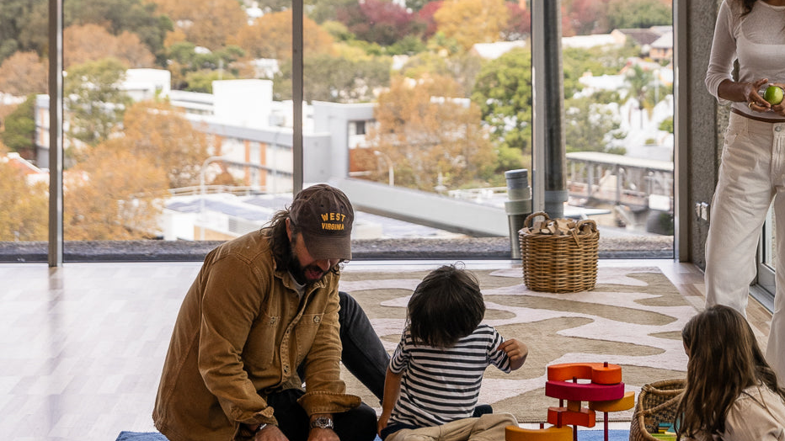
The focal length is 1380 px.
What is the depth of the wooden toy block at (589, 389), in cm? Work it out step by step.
Edges: (544, 389), (624, 389)
Real size ≈ 21.2 cm
Apparent size = 624 - 544 = 80 px
Distance from the camera = focal length · real size / apparent size = 1380 · 21.2 / 80 = 365.7 cm
